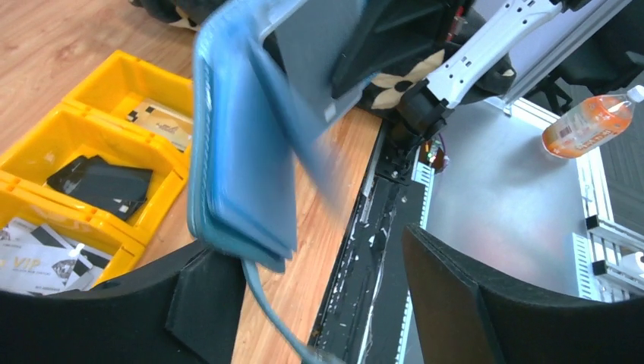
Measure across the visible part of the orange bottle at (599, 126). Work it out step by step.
Physical span ~ 10.2 cm
Endpoints: (584, 101), (608, 141)
Apparent span = sqrt((608 - 584)**2 + (141 - 101)**2) = 47 px
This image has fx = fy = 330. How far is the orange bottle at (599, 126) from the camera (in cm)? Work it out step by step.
Depth = focal length * physical span / apparent span = 330 * 10.2 / 47 = 71.6 cm
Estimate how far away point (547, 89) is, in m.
2.286
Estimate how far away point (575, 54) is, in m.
1.924
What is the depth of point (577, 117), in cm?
72.5
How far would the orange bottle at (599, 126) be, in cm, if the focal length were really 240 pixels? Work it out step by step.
Depth = focal length * physical span / apparent span = 240 * 10.2 / 47 = 52.1 cm
